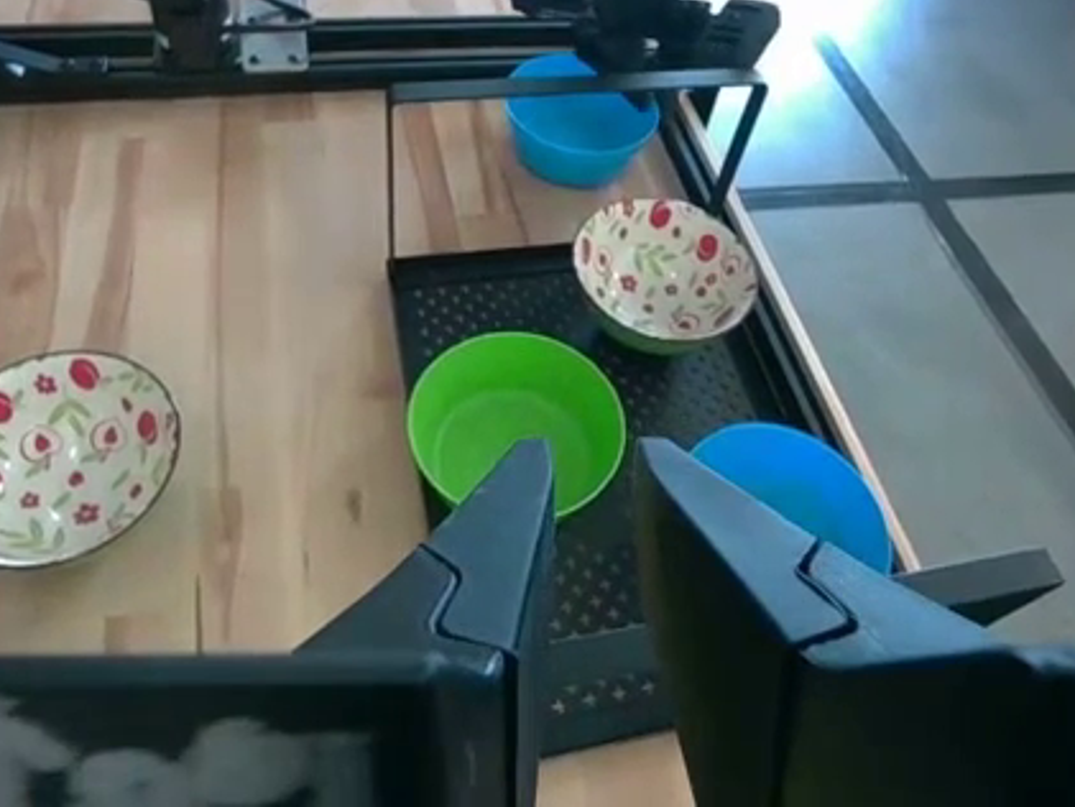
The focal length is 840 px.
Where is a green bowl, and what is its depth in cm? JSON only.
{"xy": [511, 386], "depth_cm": 49.8}
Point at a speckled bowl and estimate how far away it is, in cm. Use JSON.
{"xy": [52, 450], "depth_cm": 45.1}
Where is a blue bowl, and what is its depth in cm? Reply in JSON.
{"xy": [772, 460], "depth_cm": 45.6}
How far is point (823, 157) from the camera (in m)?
2.082
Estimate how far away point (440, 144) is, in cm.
65.8
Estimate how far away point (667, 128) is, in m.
0.692
